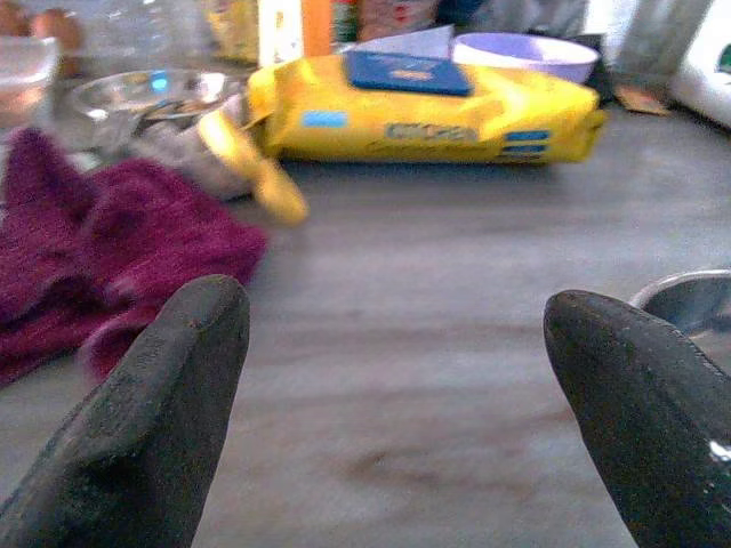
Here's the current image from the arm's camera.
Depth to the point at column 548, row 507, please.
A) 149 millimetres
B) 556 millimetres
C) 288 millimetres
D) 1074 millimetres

A

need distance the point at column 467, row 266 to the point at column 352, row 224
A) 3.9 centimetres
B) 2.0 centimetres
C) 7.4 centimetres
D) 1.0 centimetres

C

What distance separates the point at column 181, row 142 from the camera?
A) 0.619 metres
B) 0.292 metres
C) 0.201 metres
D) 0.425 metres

B

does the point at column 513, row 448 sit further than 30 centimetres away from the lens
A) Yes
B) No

B

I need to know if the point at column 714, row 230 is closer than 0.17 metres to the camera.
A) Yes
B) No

B

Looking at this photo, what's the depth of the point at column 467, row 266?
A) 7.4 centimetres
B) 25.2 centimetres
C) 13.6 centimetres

B

